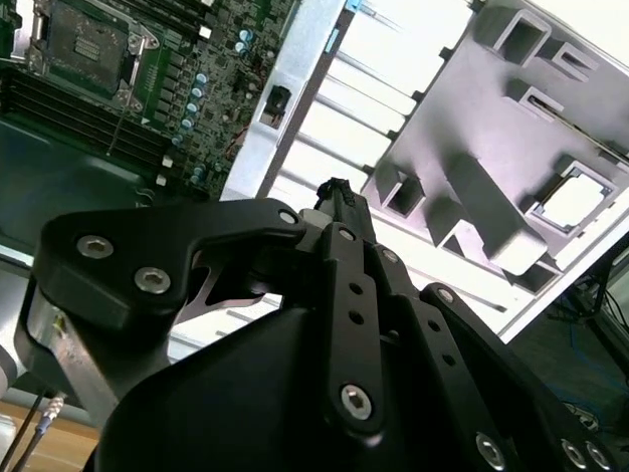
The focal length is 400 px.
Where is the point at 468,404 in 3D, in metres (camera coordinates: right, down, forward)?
(0.029, 0.032, 0.075)

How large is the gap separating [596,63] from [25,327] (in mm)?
381

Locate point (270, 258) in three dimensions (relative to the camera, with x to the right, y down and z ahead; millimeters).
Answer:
(-12, 6, 112)

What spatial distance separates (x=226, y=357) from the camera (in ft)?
0.234

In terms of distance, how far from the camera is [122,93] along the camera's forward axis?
1.085 feet

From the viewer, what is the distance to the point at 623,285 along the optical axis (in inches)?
51.51

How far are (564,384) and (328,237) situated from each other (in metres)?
2.097

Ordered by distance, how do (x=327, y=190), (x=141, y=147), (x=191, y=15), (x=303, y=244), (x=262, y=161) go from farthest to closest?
1. (x=141, y=147)
2. (x=191, y=15)
3. (x=262, y=161)
4. (x=327, y=190)
5. (x=303, y=244)

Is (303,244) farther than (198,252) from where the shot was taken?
Yes

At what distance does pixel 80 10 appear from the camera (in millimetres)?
299

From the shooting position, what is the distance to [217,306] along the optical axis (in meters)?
0.107

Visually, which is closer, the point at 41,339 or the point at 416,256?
the point at 41,339

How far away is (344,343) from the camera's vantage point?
77 millimetres

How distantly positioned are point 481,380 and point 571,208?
1.118ft

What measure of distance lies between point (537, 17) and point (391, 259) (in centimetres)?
25.2

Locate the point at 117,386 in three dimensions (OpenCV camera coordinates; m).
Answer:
(-0.034, 0.026, 0.067)

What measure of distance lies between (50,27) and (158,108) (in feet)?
0.315

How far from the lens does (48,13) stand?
11.80 inches

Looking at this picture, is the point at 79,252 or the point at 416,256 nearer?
the point at 79,252

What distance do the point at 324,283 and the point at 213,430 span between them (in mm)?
46

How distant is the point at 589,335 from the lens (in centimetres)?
160.4

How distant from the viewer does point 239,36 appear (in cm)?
30.5

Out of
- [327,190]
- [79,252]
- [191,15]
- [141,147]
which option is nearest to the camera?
[79,252]
